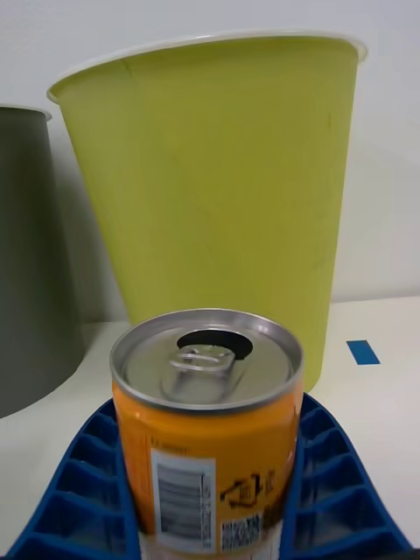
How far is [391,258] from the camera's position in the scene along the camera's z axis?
38.2 centimetres

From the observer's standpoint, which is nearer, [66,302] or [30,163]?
[30,163]

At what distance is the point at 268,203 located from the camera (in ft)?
0.602

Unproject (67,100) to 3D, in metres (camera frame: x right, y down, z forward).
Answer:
(-0.076, -0.098, 0.184)

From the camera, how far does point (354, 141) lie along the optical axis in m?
0.332

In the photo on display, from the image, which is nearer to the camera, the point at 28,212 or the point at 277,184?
the point at 277,184

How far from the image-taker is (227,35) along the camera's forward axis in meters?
0.143

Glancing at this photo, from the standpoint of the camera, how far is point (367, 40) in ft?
0.975

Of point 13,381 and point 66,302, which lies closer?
point 13,381

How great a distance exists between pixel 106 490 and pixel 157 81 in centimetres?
15.9

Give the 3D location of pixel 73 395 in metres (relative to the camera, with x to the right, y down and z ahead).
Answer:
(-0.118, 0.100, 0.298)

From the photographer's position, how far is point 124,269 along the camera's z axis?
227mm

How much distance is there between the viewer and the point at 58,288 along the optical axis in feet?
0.984

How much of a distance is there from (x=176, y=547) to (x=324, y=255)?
0.180 m

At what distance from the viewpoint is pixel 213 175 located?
0.173 metres

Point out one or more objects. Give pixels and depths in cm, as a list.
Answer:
- light green bin [219,184]: 17.5 cm
- orange can [207,420]: 8.1 cm

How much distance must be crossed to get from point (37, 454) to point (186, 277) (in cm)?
16.9

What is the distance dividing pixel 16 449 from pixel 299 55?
30.3 centimetres
